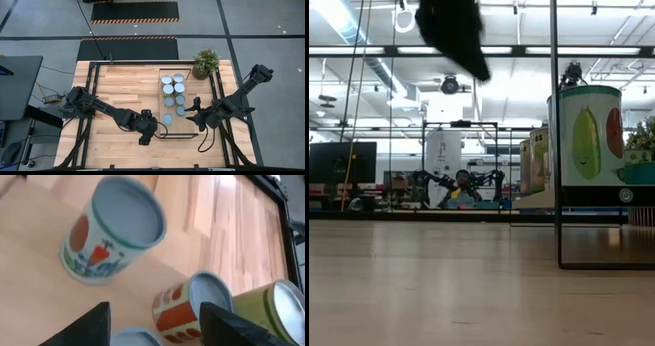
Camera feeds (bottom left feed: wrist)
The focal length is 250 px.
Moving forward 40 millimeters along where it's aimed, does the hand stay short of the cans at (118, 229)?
yes
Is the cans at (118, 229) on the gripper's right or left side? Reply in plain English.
Easy: left.
